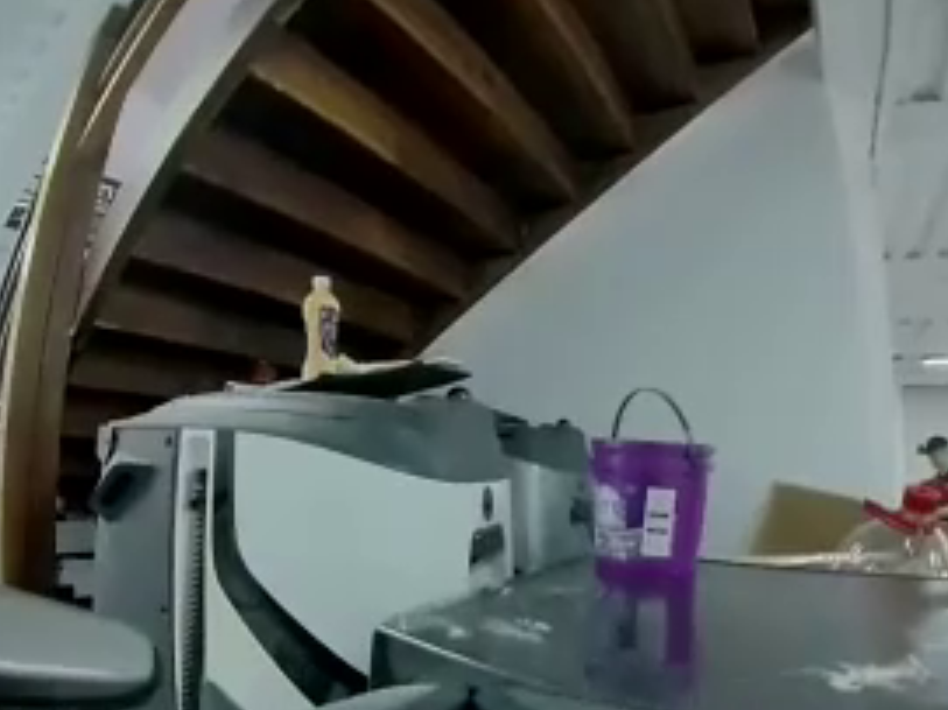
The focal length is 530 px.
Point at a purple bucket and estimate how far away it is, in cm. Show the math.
Pixel: (652, 491)
Edge pixels: (592, 491), (704, 491)
Size in the image = 704 - 592 = 112 px
True size ≈ 14.2 cm
Distance from the camera = focal length * true size / size in the image = 530 * 14.2 / 112 = 67.2 cm
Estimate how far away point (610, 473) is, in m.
0.660
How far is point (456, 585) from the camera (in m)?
0.721
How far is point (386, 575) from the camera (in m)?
0.652
